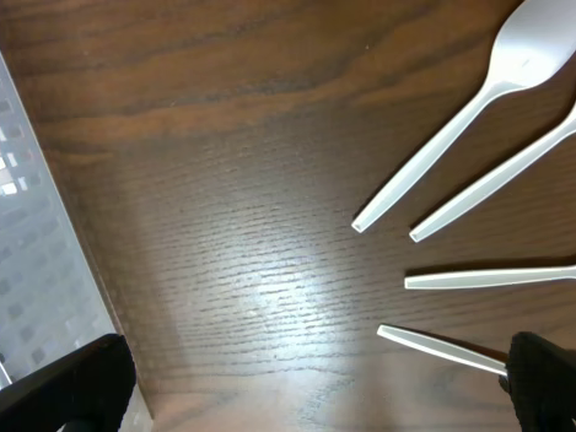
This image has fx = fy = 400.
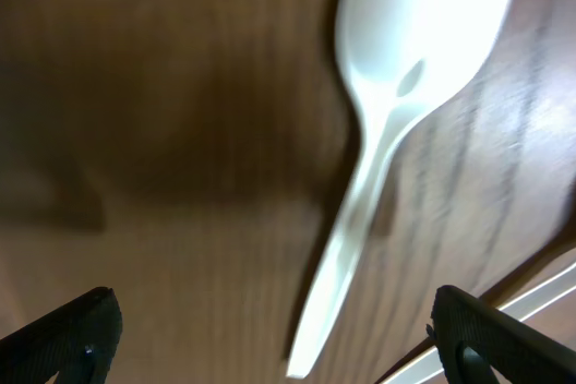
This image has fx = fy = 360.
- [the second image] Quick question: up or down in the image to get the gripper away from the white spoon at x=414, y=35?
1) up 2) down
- 2
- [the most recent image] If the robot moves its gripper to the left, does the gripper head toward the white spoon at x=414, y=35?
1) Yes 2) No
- 2
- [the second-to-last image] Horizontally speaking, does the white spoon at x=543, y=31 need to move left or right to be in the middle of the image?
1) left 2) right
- 1
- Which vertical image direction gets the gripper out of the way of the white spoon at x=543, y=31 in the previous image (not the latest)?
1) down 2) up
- 1
